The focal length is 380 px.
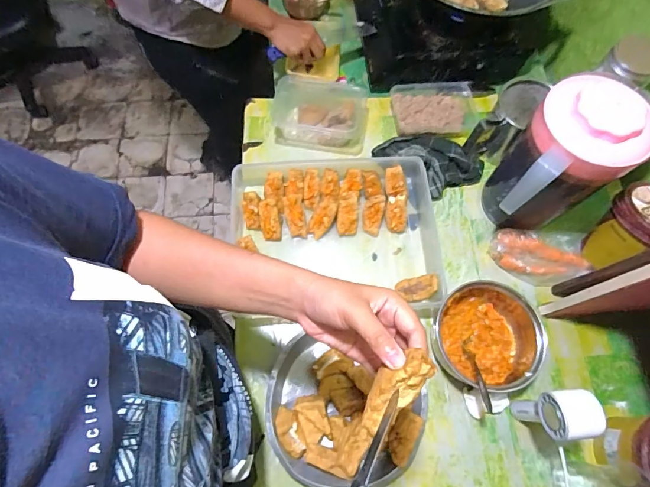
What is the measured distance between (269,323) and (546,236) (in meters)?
0.534

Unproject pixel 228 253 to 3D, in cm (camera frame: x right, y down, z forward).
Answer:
(-9.2, 1.0, 36.1)

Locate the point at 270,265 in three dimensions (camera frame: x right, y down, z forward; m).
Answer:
(-0.050, 0.020, 0.346)

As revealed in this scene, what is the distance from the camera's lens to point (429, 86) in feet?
2.726

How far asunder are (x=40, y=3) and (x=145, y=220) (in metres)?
1.778

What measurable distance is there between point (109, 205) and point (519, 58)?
95.4 centimetres

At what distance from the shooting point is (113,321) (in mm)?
228

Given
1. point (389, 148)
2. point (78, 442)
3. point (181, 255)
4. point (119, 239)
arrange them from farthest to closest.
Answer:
point (389, 148) > point (181, 255) > point (119, 239) > point (78, 442)

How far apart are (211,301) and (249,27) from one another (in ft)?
2.162

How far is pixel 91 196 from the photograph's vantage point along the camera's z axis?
30.9cm

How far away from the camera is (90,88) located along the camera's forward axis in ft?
5.581

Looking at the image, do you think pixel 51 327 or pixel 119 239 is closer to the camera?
pixel 51 327

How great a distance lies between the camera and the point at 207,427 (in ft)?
1.054

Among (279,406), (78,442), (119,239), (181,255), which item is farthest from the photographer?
(279,406)

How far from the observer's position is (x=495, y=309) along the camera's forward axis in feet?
2.212

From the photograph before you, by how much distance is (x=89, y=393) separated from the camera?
0.201 metres

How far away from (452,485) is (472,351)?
0.202 m

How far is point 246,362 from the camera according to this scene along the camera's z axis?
0.636 meters

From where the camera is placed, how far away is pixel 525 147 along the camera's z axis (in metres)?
0.660

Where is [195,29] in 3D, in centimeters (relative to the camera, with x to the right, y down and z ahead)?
(-27.9, -46.1, 81.8)

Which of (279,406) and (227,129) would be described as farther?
(227,129)

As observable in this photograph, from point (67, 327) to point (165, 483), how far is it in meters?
0.112
